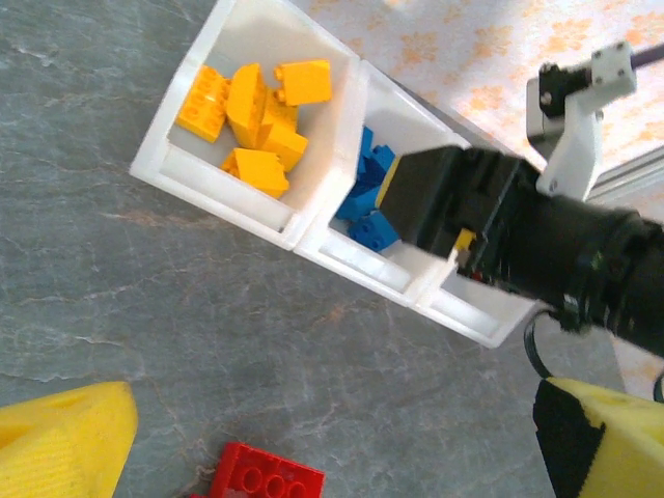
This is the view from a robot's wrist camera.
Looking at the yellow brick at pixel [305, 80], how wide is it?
Approximately 1.5 inches
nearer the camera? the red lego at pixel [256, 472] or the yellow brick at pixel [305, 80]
The red lego
